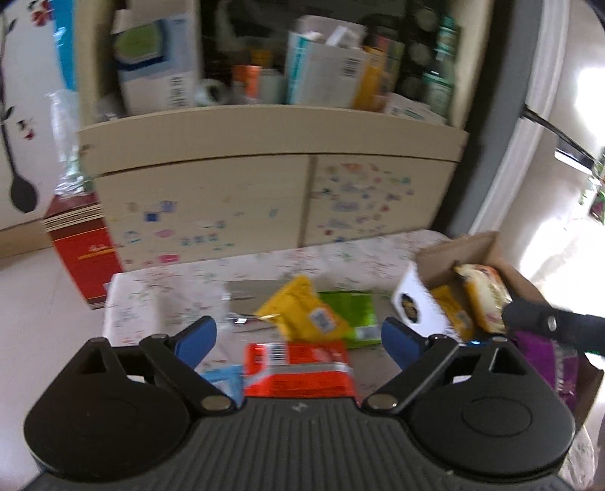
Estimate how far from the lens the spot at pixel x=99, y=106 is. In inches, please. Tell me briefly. Close to 8.4 inches.
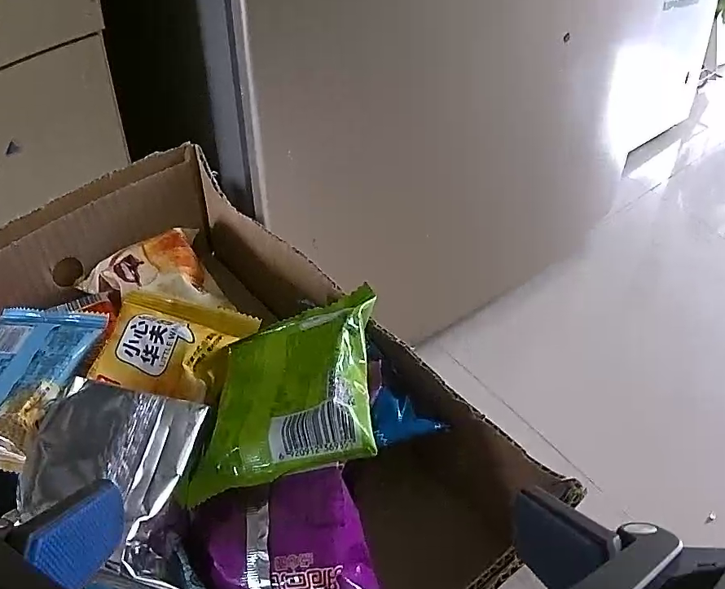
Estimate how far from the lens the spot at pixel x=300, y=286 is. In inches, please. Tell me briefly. Close to 11.8 inches.
